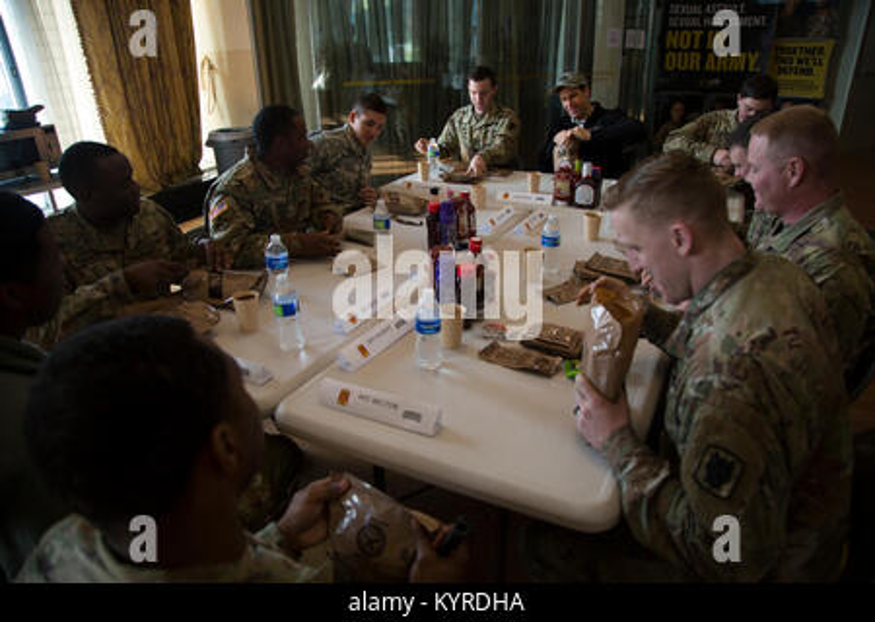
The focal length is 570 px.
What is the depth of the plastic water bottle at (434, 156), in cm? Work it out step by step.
Edge pixels: (432, 138), (434, 179)
Physical span ≈ 26.9 cm
Span in the image = sqrt((434 - 432)^2 + (179 - 138)^2) = 41 px
Depth = focal length * physical span / span in the image = 570 * 26.9 / 41 = 374.0 cm
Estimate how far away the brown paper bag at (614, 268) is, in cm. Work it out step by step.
Edge pixels: (584, 264), (637, 278)
Physical span ≈ 20.7 cm
Span in the image = sqrt((637 - 584)^2 + (278 - 264)^2) = 55 px
Depth = focal length * physical span / span in the image = 570 * 20.7 / 55 = 214.5 cm
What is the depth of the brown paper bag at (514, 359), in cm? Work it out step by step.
Edge pixels: (482, 348), (560, 370)
Physical span ≈ 22.4 cm
Span in the image = sqrt((560 - 482)^2 + (370 - 348)^2) = 81 px
Depth = focal length * physical span / span in the image = 570 * 22.4 / 81 = 157.6 cm
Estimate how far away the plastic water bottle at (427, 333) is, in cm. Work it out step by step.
Edge pixels: (426, 287), (428, 370)
Physical span ≈ 23.2 cm
Span in the image = sqrt((428 - 426)^2 + (370 - 287)^2) = 83 px
Depth = focal length * physical span / span in the image = 570 * 23.2 / 83 = 159.3 cm
